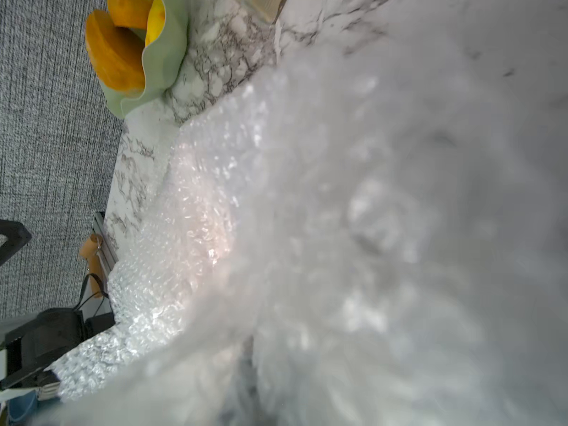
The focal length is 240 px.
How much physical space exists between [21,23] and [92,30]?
0.214 m

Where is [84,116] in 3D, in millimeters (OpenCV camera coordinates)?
(-442, -198, 492)

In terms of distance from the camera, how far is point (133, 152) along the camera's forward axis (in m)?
0.442

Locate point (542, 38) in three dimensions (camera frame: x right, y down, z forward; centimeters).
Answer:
(13.1, -8.3, 12.9)

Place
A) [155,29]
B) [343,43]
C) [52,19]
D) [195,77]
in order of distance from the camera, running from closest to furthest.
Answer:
[343,43], [155,29], [195,77], [52,19]

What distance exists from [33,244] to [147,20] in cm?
55.9

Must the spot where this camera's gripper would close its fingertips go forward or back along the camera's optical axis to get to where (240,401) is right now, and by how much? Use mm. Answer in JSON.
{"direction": "back", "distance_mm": 35}

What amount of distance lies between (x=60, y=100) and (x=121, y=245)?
12.02 inches

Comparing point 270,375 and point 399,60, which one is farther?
point 399,60

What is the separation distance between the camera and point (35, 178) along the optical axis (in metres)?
0.476

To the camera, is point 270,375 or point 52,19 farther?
point 52,19

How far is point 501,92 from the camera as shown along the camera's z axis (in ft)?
0.455

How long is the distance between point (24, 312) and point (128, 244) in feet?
1.367

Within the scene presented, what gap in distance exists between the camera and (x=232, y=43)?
10.81 inches

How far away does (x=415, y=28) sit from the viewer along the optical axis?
0.163 m

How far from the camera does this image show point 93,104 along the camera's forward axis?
19.44 inches

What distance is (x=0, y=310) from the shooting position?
527mm

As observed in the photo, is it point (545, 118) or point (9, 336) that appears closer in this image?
point (545, 118)

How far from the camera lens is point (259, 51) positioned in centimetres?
24.7

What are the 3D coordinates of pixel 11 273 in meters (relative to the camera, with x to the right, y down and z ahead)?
(-0.636, 0.131, 0.513)

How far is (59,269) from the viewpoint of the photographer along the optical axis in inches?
22.93

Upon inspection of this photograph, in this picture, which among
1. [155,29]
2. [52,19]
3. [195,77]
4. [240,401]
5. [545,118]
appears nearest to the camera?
[240,401]

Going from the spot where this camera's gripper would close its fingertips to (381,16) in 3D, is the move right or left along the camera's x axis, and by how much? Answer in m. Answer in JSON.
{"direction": "right", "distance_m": 0.076}

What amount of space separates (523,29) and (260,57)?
199mm

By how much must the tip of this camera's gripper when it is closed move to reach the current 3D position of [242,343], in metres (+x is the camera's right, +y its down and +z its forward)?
(-0.022, 0.034, 0.066)

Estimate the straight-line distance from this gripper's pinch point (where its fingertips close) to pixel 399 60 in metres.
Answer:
0.186
